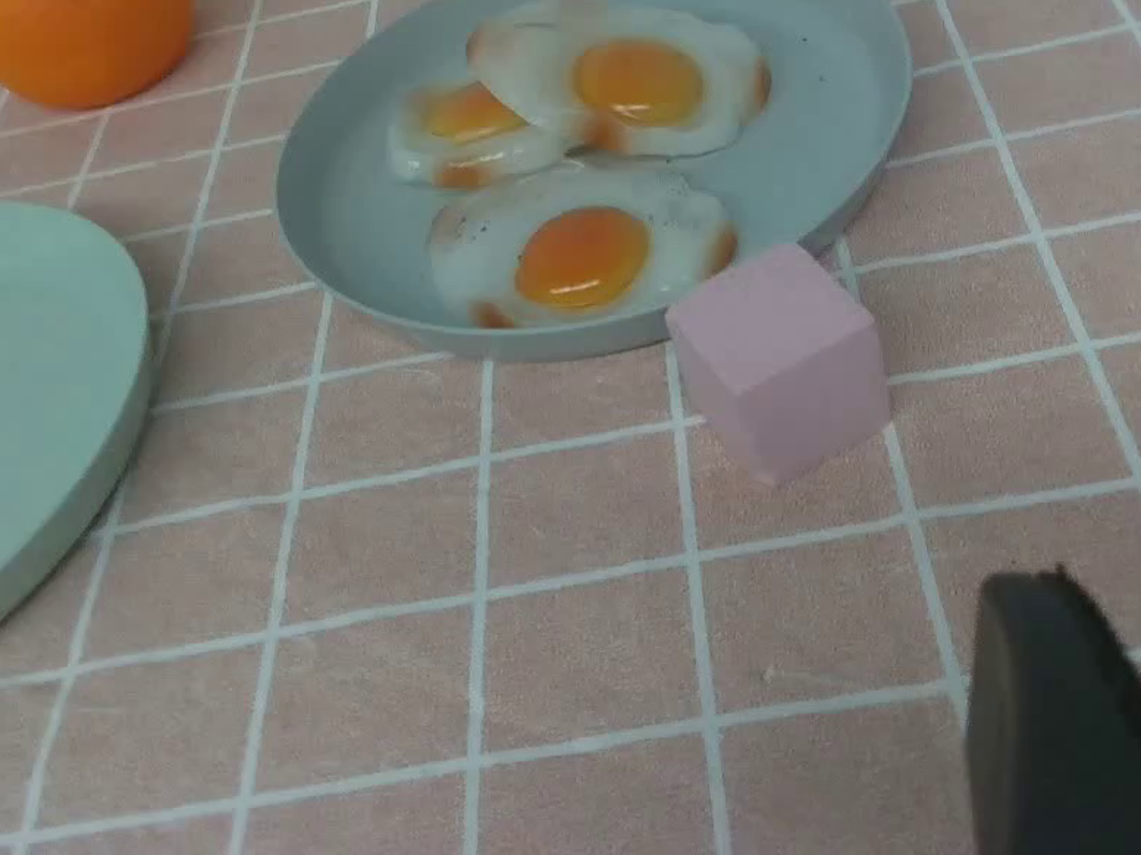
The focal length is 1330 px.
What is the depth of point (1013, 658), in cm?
9.9
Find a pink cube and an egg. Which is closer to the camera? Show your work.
Pink cube: at (774, 335), depth ≈ 28.2 cm
Egg: at (579, 243), depth ≈ 35.7 cm
Comparison: 28.2 < 35.7
Closer to the camera: pink cube
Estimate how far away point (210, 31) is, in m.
0.508
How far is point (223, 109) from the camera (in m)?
0.464
